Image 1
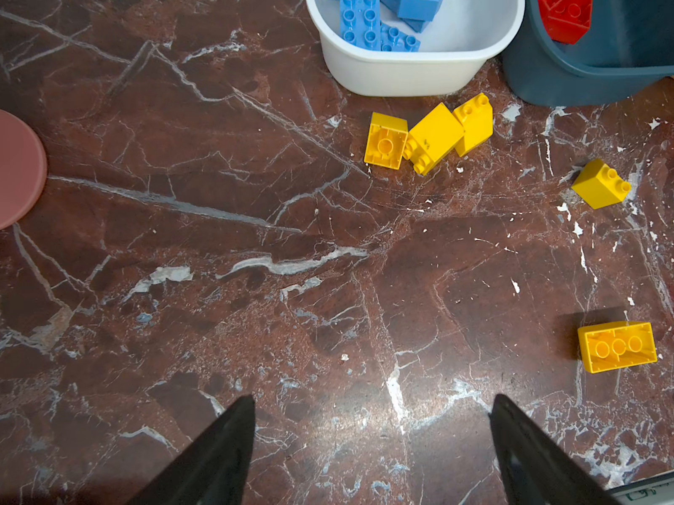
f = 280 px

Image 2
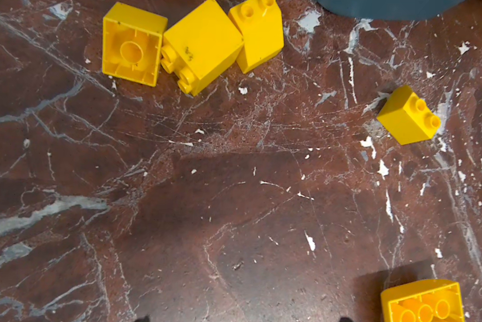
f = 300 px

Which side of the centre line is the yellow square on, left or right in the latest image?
Left
